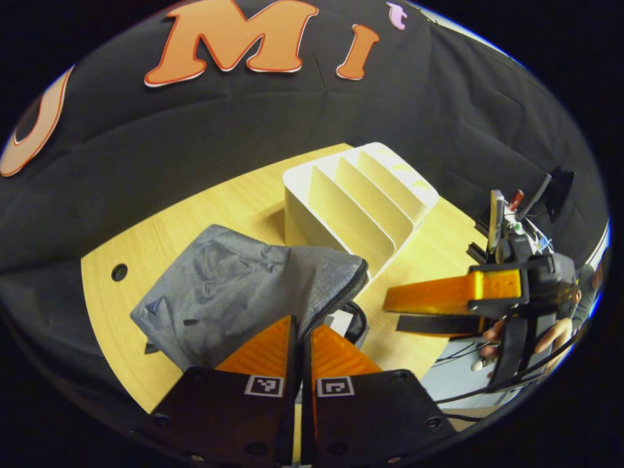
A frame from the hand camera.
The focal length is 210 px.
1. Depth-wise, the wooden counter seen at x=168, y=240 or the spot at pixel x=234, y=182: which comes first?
The wooden counter seen at x=168, y=240.
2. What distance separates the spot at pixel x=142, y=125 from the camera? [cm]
Approximately 26.4 cm.
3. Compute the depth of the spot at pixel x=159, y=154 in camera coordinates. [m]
Approximately 0.360 m.
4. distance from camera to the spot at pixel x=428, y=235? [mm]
Approximately 586 mm.
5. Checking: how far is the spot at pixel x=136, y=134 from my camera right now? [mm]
Approximately 270 mm.
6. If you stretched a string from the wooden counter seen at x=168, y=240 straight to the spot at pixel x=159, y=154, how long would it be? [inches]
Approximately 10.0 in.
